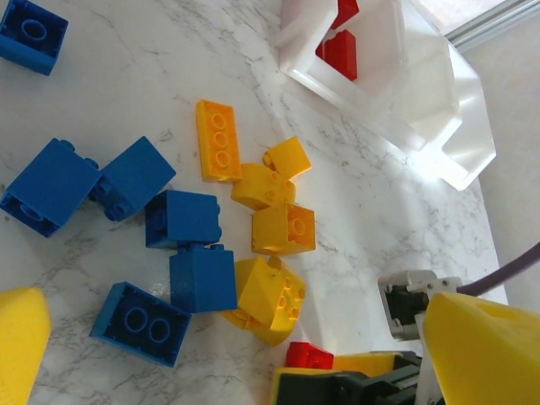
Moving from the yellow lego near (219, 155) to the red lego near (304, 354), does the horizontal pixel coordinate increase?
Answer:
yes
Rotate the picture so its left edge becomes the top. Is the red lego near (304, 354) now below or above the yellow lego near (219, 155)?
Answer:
below
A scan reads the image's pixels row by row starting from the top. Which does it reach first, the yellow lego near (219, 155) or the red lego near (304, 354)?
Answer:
the yellow lego
